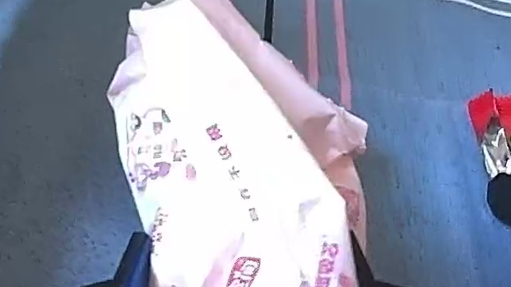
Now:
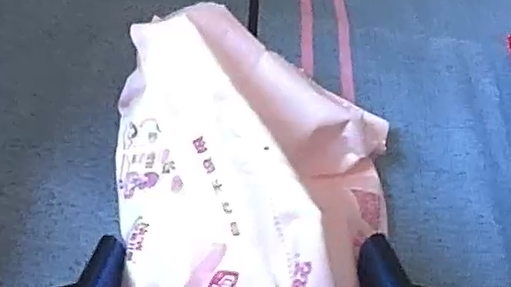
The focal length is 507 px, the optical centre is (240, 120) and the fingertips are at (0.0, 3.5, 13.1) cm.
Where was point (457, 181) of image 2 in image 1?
[443, 229]
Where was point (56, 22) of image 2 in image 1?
[84, 70]
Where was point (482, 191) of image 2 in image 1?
[464, 239]
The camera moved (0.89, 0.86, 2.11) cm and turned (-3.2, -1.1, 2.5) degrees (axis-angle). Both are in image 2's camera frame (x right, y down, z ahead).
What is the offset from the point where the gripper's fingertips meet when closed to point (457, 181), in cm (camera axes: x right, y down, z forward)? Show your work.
Same point in image 1: (443, 229)
Lens distortion: too large to triangulate
Depth by eye ≈ 15.9 cm
Right of the camera ≈ 7.3 cm
Down from the camera ≈ 2.0 cm
Offset = (right, down, depth) - fingertips = (7.3, 2.0, 15.9) - (0.0, 3.5, 13.1) = (7.3, -1.5, 2.8) cm
Between the fingers? no
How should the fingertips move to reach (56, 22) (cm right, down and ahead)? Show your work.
Same point in image 1: (84, 70)
Lens distortion: too large to triangulate
Depth by eye ≈ 17.9 cm
Right of the camera ≈ -6.9 cm
Down from the camera ≈ -3.7 cm
Offset = (right, down, depth) - fingertips = (-6.9, -3.7, 17.9) - (0.0, 3.5, 13.1) = (-6.9, -7.2, 4.8) cm
Between the fingers? no
